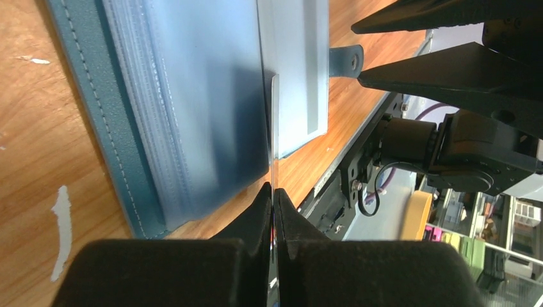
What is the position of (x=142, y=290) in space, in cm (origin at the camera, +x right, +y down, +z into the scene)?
(-1.5, 1.5, 3.0)

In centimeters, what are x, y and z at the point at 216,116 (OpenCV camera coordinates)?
(-2.5, -1.7, 11.6)

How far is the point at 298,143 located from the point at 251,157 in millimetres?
46

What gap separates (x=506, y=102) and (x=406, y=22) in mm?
61

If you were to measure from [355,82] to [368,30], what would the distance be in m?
0.123

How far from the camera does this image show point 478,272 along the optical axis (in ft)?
10.411

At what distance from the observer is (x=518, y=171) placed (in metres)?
0.246

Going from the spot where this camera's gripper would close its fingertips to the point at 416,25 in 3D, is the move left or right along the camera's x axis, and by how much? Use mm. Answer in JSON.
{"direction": "right", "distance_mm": 70}

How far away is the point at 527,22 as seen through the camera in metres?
0.138

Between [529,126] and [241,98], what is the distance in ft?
0.448

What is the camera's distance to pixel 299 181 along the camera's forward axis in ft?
0.728

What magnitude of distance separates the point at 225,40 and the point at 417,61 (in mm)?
126

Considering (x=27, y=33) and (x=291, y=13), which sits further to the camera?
(x=291, y=13)

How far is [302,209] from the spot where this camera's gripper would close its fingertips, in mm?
98

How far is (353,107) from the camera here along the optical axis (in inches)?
10.98

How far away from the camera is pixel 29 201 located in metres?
0.085

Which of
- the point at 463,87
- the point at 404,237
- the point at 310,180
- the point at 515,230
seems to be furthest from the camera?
the point at 515,230

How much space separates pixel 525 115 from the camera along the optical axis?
0.128m

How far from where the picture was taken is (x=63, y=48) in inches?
3.29

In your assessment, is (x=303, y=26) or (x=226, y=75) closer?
(x=226, y=75)

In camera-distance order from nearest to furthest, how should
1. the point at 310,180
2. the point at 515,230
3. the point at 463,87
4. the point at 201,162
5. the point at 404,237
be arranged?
the point at 201,162
the point at 463,87
the point at 310,180
the point at 404,237
the point at 515,230

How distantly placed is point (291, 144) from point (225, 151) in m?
0.058

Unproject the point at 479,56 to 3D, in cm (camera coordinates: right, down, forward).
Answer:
(11.7, -5.8, 15.8)

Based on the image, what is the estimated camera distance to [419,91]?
0.156 meters

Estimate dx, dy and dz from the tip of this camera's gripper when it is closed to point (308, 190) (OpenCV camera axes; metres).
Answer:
(0.028, 0.011, 0.089)

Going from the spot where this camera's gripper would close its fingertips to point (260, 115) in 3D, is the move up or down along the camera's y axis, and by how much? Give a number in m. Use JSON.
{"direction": "up", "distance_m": 0.039}

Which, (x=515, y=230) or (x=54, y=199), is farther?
(x=515, y=230)
